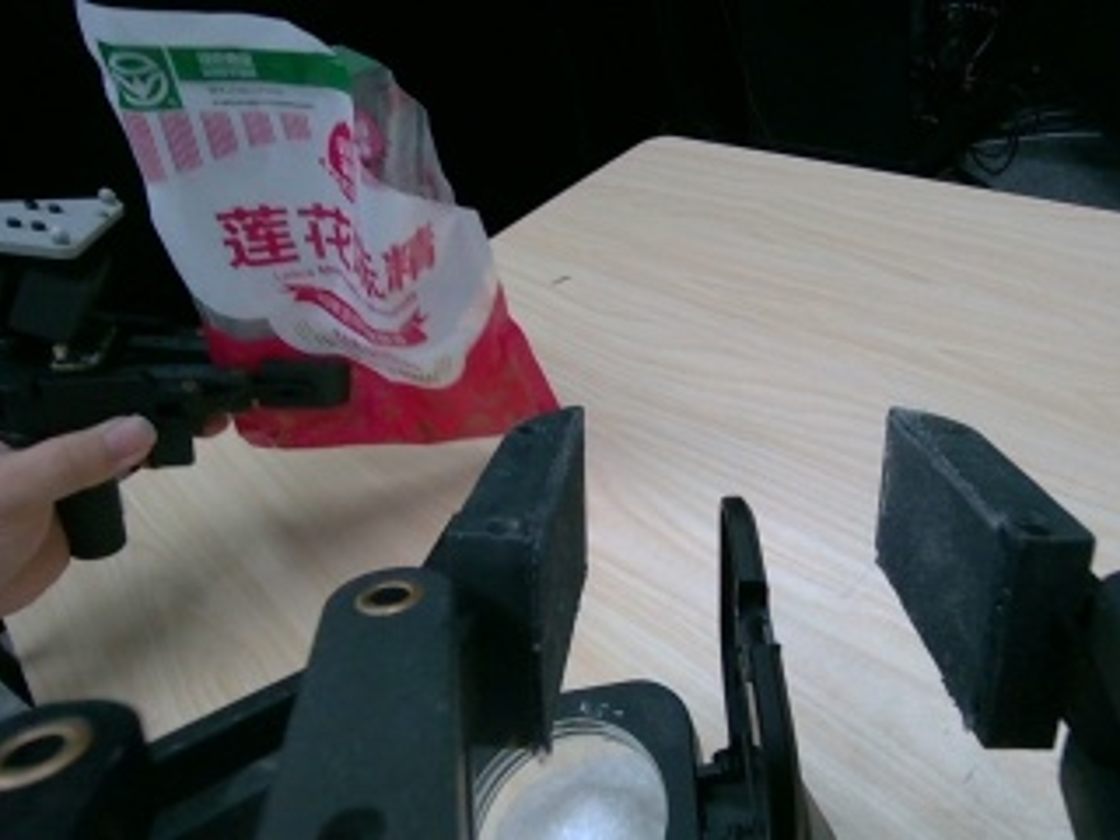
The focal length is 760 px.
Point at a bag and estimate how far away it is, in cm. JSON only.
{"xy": [313, 246], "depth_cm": 28.7}
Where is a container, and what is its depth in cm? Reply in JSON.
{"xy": [568, 789], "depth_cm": 21.0}
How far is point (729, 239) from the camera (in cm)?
54.3
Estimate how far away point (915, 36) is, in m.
1.46
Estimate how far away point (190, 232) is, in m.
0.28
